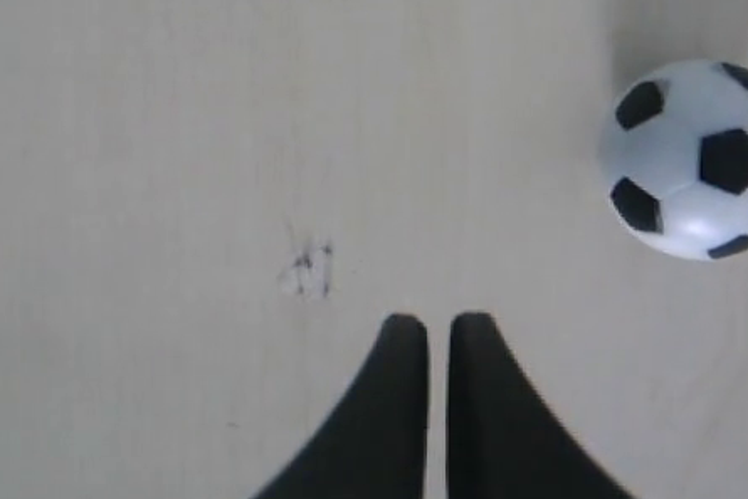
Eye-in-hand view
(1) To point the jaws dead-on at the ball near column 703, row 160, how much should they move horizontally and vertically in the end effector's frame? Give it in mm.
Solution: 42 to the right / 24 up
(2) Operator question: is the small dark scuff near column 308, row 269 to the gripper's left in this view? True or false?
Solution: True
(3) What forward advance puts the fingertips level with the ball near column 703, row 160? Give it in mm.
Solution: 23
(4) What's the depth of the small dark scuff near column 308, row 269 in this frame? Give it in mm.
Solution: 169
